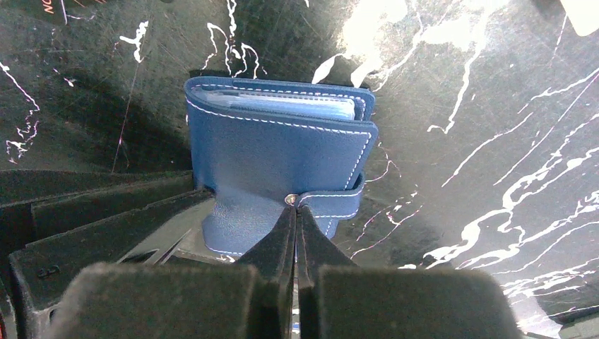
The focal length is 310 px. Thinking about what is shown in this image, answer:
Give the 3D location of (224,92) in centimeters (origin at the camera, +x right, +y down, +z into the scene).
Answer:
(-2.9, -3.1, 11.9)

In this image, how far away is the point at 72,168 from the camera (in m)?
0.152

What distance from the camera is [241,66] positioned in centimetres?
11.8

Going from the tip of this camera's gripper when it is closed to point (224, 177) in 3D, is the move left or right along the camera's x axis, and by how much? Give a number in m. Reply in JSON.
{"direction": "left", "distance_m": 0.033}

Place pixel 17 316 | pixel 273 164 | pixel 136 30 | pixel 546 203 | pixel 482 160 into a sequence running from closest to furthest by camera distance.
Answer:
pixel 17 316
pixel 136 30
pixel 273 164
pixel 482 160
pixel 546 203

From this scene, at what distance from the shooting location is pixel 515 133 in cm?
14.6

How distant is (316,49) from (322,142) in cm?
3.5

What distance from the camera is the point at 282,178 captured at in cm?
13.9

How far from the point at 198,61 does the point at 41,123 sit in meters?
0.080

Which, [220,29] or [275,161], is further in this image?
[275,161]

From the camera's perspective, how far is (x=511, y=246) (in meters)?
0.219

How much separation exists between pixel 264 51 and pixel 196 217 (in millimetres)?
83

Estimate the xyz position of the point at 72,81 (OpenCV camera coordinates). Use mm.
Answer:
(-90, -36, 119)

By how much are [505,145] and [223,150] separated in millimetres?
136

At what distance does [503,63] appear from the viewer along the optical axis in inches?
4.73

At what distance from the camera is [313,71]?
120 millimetres

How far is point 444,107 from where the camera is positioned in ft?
0.439

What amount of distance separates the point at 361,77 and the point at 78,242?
11.8cm

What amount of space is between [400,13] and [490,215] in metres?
0.146

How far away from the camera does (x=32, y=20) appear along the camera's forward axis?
0.340ft

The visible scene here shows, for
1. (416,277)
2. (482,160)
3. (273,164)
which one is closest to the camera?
(416,277)

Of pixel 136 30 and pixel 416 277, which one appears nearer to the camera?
pixel 416 277

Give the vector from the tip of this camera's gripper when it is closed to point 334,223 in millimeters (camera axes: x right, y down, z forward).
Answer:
(20, 8, 15)

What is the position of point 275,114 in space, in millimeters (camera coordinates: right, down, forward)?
(-9, -22, 115)

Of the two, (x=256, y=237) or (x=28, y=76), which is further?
(x=256, y=237)

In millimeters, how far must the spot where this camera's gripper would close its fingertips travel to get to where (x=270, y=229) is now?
26

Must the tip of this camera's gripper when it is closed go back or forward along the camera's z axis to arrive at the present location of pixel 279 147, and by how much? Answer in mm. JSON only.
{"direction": "back", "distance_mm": 24}
